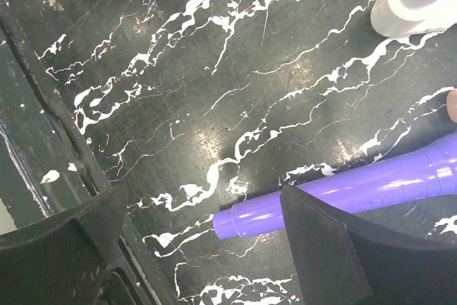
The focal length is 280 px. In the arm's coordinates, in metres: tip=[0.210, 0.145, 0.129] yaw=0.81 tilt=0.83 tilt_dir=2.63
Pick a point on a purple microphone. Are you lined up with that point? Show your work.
Purple microphone: at (433, 171)
Going straight down, the gripper lands at: (235, 166)
Gap right in the image ≈ 0.145 m
Gap up in the image ≈ 0.004 m
Image right, in the arm's axes = (cos(yaw), sin(yaw)) = (cos(0.81), sin(0.81)) = (0.689, 0.724)
Image up, in the arm's axes = (-sin(yaw), cos(yaw)) = (-0.724, 0.689)
Move = gap right · image right + gap up · image up = 0.145 · (0.689, 0.724) + 0.004 · (-0.724, 0.689) = (0.097, 0.108) m
New position = tip + move = (0.210, 0.145) + (0.097, 0.108) = (0.307, 0.253) m
Distance to move = √(0.097² + 0.108²) = 0.145 m
Lined up (within 0.02 m)? 0.145 ≥ 0.02, so no
